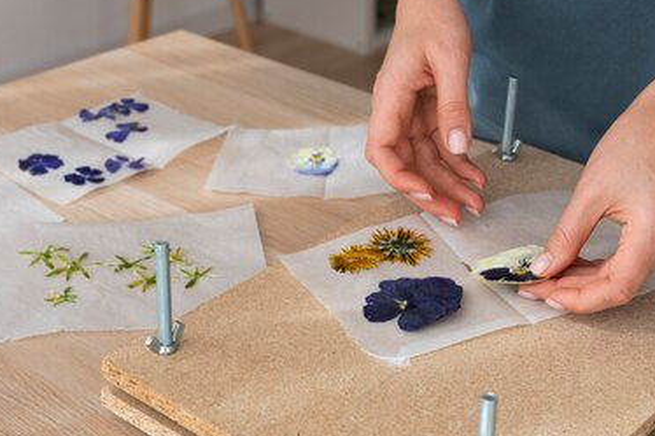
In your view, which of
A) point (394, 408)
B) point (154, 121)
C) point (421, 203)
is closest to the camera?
point (394, 408)

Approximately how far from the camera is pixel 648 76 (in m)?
1.20

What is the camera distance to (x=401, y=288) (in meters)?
0.94

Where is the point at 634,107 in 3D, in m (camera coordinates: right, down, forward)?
(0.24, -0.08, 0.93)

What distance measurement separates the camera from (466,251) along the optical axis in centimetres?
100

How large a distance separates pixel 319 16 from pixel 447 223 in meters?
2.77

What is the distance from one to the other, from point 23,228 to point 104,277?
0.39 feet

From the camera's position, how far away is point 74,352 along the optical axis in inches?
37.1

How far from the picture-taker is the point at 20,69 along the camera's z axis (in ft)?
10.8

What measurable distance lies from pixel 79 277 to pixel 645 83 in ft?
1.90

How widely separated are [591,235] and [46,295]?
45 centimetres

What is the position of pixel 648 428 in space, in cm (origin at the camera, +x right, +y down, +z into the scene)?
(21, 14, 81)

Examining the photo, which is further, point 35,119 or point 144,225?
point 35,119

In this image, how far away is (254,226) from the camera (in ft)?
3.64

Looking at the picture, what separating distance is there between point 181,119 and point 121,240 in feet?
0.85

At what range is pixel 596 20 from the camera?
120 cm

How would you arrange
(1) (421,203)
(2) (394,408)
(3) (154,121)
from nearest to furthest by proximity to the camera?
1. (2) (394,408)
2. (1) (421,203)
3. (3) (154,121)

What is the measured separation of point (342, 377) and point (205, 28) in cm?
304

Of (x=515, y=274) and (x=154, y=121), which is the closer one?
(x=515, y=274)

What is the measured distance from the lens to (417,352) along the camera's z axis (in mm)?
868

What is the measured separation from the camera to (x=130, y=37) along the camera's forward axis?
3.18 metres

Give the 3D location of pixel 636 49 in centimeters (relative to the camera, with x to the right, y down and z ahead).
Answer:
(30, -17, 119)

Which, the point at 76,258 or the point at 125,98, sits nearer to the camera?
the point at 76,258
